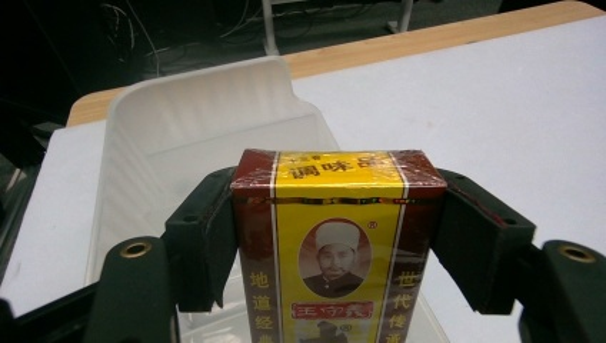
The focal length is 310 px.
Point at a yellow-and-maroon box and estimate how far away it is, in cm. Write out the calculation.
Pixel: (338, 210)
Opposite edges: (240, 246), (428, 246)
Size in the image = 428 - 240 = 188 px
Physical size ≈ 5.2 cm
Depth = focal length · physical size / size in the image = 310 · 5.2 / 188 = 8.6 cm
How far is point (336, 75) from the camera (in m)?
0.373
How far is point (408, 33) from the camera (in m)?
0.464
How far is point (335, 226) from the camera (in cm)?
8.3
